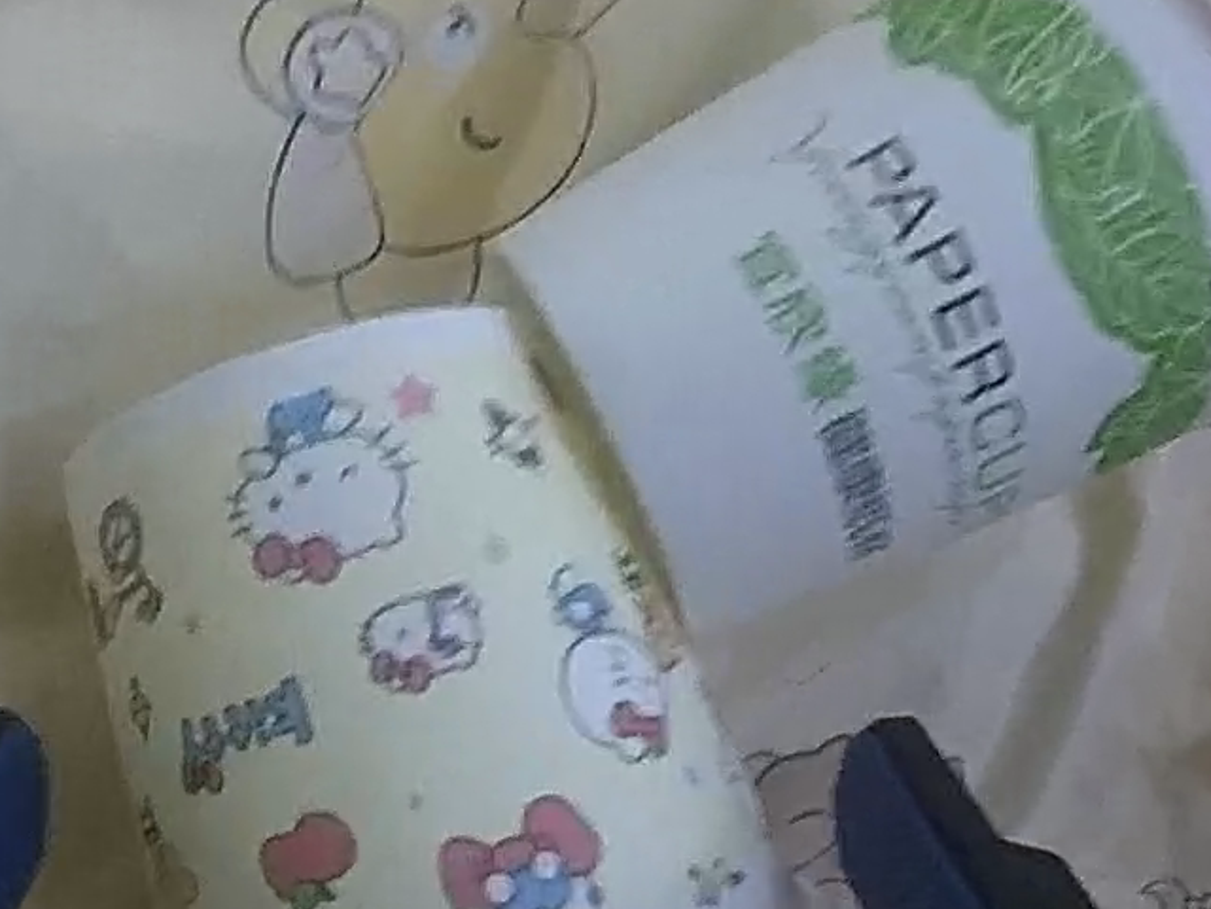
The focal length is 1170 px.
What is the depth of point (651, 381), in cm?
10.5
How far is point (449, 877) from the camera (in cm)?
8.5
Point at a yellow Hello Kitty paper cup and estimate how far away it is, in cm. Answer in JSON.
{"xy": [477, 891], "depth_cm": 8.5}
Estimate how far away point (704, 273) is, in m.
0.106
